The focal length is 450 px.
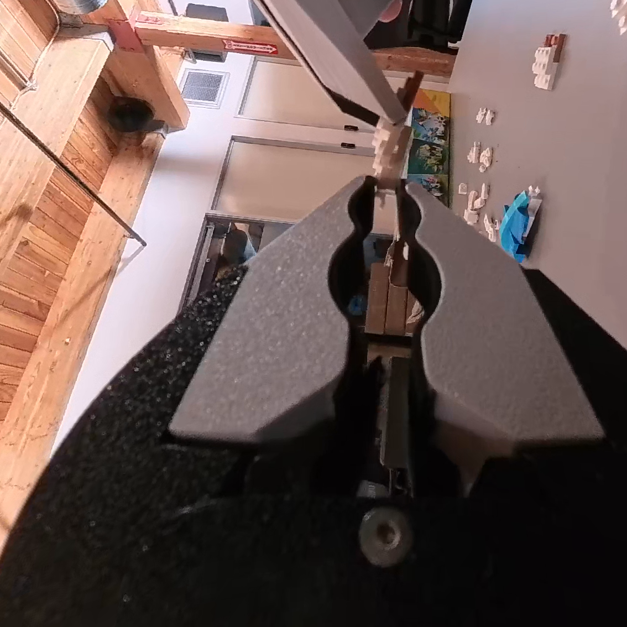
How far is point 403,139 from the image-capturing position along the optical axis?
0.138 meters

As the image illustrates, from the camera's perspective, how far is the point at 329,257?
9.9 centimetres

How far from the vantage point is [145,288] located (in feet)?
14.318

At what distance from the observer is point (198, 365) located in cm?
8.0

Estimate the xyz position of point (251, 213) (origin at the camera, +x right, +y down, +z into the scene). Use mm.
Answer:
(-597, -1070, 4540)

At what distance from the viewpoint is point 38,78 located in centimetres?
340.1

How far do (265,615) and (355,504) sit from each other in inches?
0.53

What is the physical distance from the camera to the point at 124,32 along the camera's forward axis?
11.624 ft

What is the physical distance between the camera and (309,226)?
0.353 feet

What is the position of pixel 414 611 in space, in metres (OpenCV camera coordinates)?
(0.011, 0.028, 0.050)

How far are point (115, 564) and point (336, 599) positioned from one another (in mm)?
24

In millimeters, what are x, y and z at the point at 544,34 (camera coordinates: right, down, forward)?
(154, -187, 247)

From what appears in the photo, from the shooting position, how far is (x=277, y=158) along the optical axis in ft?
15.346

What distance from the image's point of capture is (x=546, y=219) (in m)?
0.237
